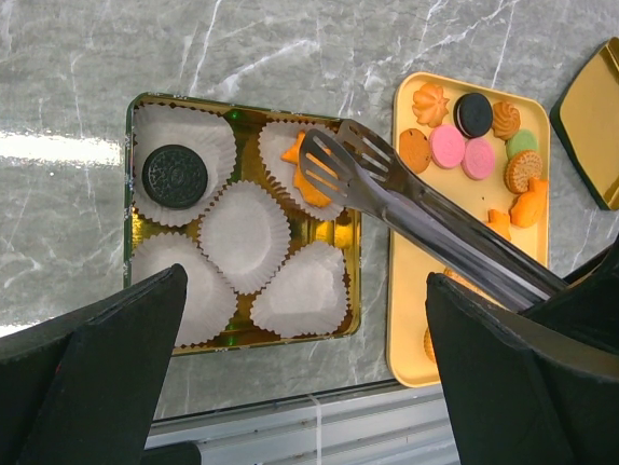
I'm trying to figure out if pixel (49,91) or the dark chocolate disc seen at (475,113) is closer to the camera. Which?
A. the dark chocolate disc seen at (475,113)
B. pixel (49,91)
B
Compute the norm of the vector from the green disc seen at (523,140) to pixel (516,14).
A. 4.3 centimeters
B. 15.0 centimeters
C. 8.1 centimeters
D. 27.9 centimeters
B
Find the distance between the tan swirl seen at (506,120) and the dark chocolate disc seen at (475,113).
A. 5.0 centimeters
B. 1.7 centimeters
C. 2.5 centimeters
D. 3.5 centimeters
A
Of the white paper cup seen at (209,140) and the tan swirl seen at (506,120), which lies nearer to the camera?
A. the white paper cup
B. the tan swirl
A
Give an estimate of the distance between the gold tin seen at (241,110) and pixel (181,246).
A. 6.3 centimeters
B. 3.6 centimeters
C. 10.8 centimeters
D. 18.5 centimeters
C
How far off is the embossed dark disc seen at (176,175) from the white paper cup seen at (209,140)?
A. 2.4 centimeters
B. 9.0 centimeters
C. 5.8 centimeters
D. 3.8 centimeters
D
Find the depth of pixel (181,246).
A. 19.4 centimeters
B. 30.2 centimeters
B
